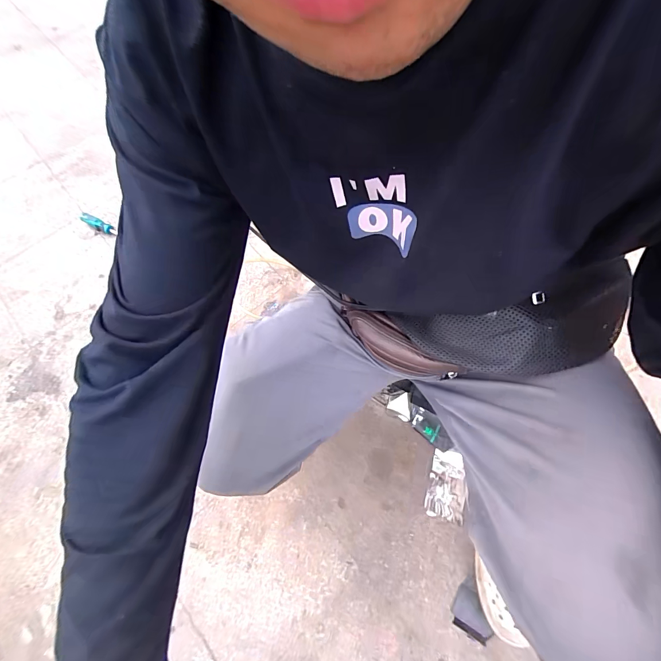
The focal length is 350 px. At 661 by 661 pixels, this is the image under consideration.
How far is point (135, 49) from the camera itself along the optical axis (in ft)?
0.689

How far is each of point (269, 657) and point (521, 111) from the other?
2.861 feet

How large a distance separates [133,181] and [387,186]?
0.194 metres

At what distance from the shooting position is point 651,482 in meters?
0.260

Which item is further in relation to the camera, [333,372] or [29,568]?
[29,568]

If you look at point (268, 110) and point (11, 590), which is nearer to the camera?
point (268, 110)

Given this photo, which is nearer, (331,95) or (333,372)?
(331,95)

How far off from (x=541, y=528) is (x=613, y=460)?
3.08 inches

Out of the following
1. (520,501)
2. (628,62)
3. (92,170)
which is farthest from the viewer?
(92,170)

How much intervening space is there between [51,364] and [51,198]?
58.8cm

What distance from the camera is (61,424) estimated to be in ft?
2.659

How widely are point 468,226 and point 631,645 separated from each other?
0.279m

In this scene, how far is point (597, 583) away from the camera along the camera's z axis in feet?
0.766

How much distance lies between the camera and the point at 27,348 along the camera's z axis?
0.885 meters

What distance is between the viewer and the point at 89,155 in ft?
4.029

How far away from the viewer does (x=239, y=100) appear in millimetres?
222

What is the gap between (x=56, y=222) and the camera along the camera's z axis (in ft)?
3.394

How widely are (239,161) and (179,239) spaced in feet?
0.251

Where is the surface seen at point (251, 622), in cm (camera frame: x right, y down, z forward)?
(-14.9, 54.9, 65.4)

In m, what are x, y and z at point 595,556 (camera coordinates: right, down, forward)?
(0.184, 0.156, 0.240)

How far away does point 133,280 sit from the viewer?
274mm

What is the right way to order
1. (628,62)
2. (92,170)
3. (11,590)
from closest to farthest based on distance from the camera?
1. (628,62)
2. (11,590)
3. (92,170)

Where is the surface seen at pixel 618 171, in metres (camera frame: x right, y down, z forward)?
(0.144, -0.080, 0.174)
